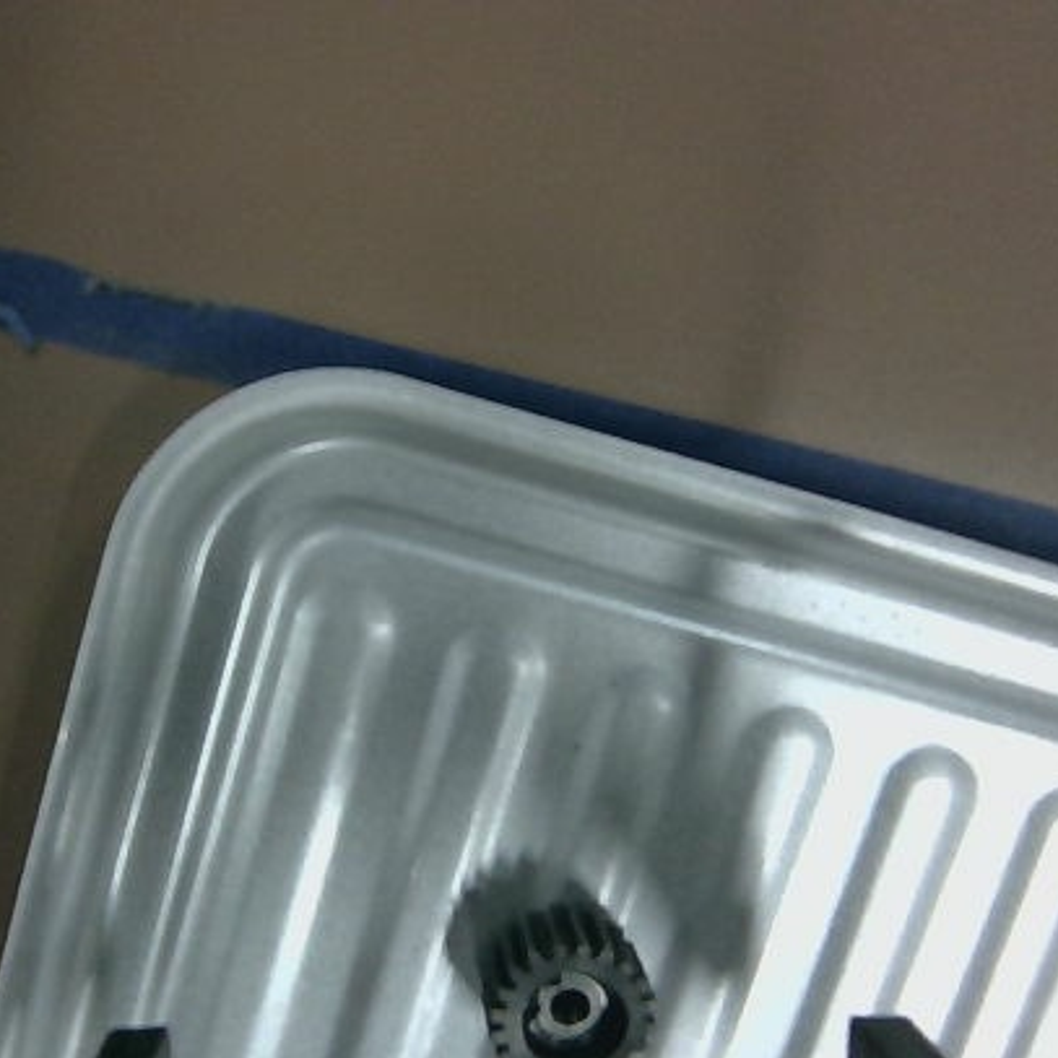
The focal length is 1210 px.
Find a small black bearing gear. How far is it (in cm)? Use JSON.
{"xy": [567, 989], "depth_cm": 15.1}
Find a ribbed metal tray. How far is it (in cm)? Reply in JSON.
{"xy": [422, 638], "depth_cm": 15.3}
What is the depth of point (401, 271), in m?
0.148
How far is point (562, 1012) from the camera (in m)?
0.153
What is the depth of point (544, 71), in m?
0.145
